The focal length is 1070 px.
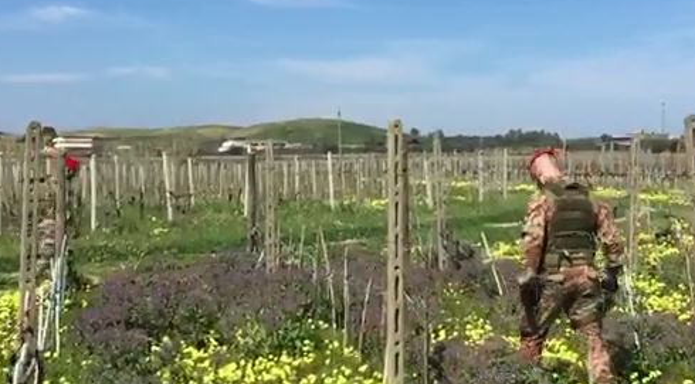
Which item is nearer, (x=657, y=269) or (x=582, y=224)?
(x=582, y=224)

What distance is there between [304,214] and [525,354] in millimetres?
19335

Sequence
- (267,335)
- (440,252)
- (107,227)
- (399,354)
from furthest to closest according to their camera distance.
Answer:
(107,227)
(440,252)
(267,335)
(399,354)

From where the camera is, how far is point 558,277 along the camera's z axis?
28.8 feet

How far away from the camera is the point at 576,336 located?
1022 centimetres

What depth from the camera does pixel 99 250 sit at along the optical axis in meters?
20.7

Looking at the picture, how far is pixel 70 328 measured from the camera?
10.9 metres

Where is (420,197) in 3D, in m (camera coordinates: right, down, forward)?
(2.22, 0.17, 32.34)

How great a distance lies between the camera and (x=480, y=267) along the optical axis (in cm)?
1358

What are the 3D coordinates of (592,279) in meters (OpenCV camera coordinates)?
(2.00, 0.72, 8.71)

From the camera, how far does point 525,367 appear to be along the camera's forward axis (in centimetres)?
853

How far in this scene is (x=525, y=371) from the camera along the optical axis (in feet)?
27.4

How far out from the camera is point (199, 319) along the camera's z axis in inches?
427

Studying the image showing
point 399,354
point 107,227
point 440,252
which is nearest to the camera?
point 399,354

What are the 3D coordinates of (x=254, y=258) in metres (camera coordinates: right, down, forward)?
(-1.22, 0.88, 14.13)

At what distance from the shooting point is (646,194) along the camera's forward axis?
33.8 metres

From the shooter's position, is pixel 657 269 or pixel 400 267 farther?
pixel 657 269

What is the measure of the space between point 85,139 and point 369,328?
23.2 ft

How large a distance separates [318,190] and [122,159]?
742 centimetres

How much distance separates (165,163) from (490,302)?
58.3ft

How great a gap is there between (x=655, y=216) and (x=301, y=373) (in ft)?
61.0

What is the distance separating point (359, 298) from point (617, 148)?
36173 millimetres

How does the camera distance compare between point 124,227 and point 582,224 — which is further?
point 124,227
